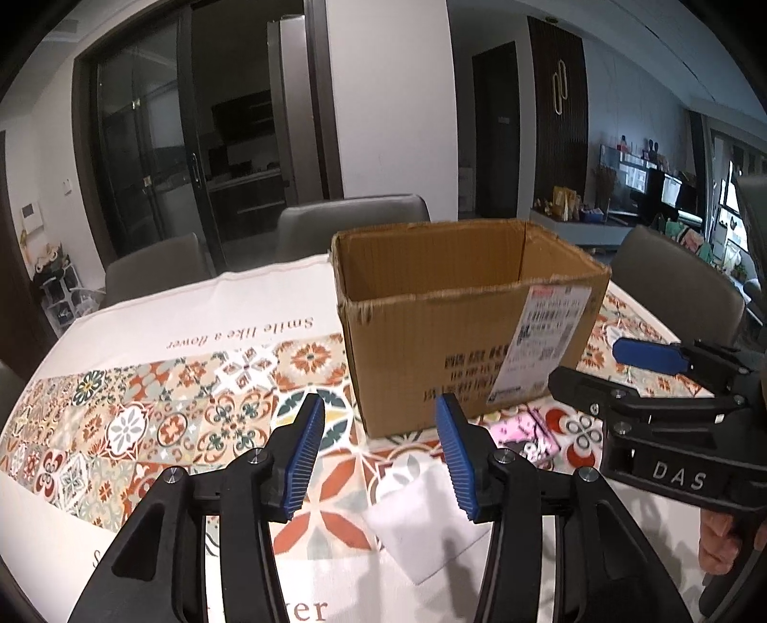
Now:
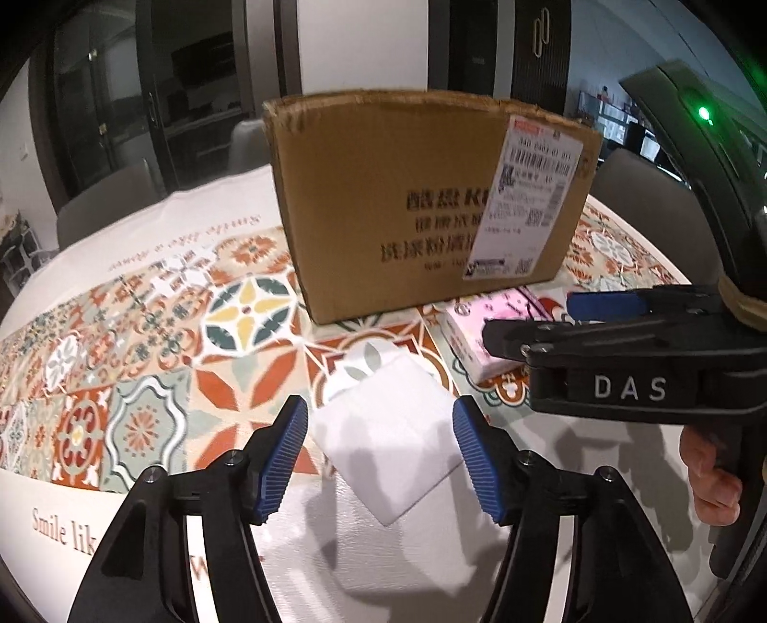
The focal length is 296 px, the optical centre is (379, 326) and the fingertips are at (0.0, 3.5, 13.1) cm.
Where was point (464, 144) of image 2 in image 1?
[491, 319]
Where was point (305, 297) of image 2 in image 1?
[360, 412]
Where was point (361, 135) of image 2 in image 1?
[413, 323]
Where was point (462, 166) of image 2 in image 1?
[489, 332]
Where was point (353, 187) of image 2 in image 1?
[405, 357]
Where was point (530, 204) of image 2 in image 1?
[543, 345]
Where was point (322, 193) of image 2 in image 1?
[383, 363]
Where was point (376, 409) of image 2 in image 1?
[415, 503]
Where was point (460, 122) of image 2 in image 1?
[488, 303]
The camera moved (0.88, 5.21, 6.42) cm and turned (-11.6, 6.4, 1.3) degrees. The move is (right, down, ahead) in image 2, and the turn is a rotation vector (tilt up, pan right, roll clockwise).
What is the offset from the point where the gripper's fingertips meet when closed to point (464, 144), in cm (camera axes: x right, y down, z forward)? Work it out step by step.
Same point in image 1: (491, 319)
Lens distortion: too large to triangulate
Depth ≈ 13.4 cm
Right of the camera ≈ 4.6 cm
Down from the camera ≈ -9.9 cm
Offset = (right, down, depth) − fingertips = (4.6, -9.9, 13.4) − (0.0, 3.5, 13.1) = (4.6, -13.4, 0.3) cm
Between the fingers? no
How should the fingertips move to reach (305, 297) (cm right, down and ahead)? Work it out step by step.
Same point in image 1: (360, 412)
Lens distortion: too large to triangulate
Depth ≈ 19.2 cm
Right of the camera ≈ -5.0 cm
Down from the camera ≈ -1.9 cm
Offset = (right, down, depth) − fingertips = (-5.0, -1.9, 19.2) − (0.0, 3.5, 13.1) = (-5.0, -5.4, 6.1) cm
Between the fingers? no
